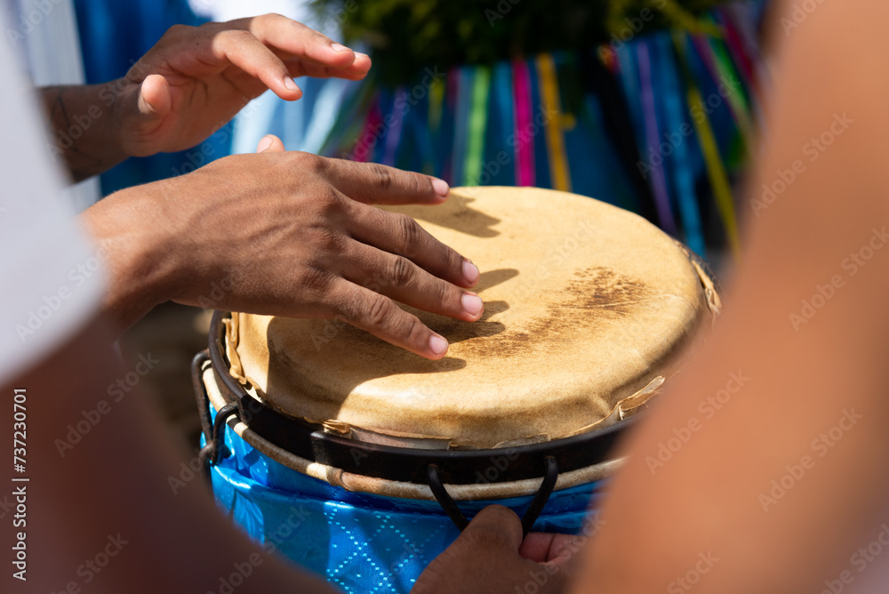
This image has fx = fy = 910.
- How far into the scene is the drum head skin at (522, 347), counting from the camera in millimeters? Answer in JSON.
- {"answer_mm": 523}
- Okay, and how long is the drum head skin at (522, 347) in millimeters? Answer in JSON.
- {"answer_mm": 270}
